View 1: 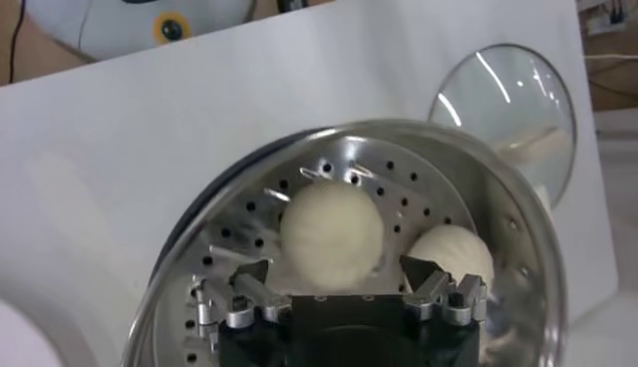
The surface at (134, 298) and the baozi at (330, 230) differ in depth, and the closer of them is the baozi at (330, 230).
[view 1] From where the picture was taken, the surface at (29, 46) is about 84.8 cm away.
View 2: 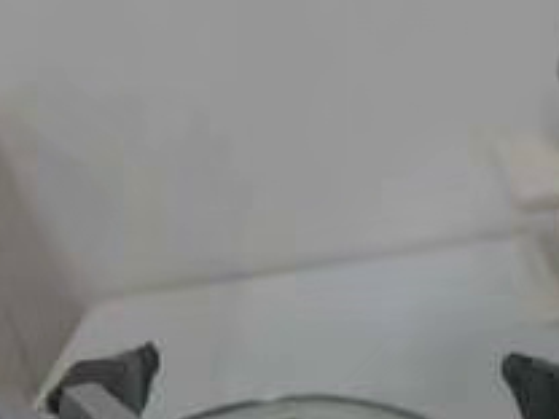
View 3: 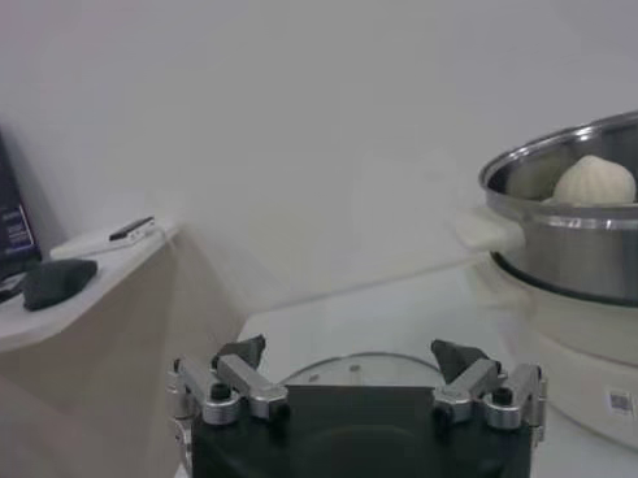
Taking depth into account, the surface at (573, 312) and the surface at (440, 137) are 41.3 cm apart.
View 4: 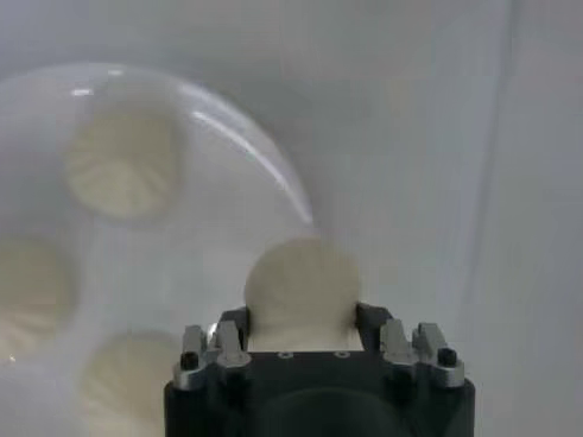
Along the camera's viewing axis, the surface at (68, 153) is 28.3 cm out.
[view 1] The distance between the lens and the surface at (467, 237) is 27.4 cm.
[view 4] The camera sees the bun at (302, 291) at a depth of 22.2 cm.
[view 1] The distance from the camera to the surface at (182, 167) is 35.1 cm.
